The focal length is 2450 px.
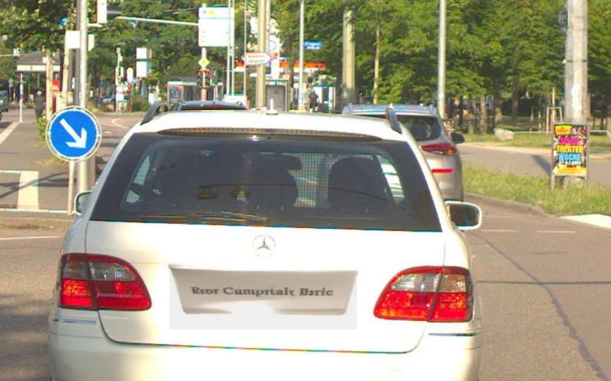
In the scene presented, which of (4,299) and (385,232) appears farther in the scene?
(4,299)

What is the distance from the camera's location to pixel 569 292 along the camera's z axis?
21262 mm

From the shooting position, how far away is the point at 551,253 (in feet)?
88.2

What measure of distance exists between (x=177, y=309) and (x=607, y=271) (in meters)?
15.4

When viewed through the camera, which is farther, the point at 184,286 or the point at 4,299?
the point at 4,299

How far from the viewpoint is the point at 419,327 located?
916 cm

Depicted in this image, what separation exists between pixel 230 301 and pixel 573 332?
8314 mm

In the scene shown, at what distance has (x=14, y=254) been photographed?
23.8 metres

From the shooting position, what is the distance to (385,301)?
9.10 meters

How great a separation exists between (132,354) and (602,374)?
20.1 feet

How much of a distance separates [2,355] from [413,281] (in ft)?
18.9

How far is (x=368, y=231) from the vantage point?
922 centimetres

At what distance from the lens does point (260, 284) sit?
31.9 feet

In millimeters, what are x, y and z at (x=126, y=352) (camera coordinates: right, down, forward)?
(-665, 600, 9119)

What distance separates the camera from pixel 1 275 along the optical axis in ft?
68.7

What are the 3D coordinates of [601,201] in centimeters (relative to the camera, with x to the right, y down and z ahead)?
(444, 17, 3706)

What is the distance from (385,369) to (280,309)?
450 mm

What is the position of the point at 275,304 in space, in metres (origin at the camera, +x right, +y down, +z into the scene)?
(-0.11, 0.43, 9.25)

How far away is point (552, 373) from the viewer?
47.9ft

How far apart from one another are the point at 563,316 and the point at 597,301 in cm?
176
